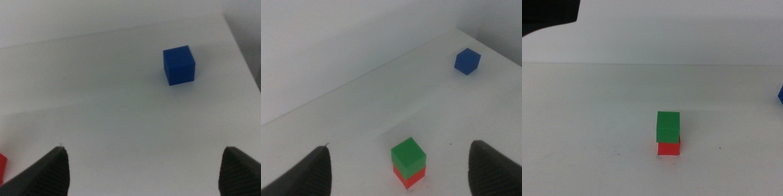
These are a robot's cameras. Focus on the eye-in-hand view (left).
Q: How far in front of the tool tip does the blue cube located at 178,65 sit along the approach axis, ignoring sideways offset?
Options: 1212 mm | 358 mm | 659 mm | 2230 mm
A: 358 mm
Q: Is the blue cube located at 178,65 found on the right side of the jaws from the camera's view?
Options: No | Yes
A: Yes
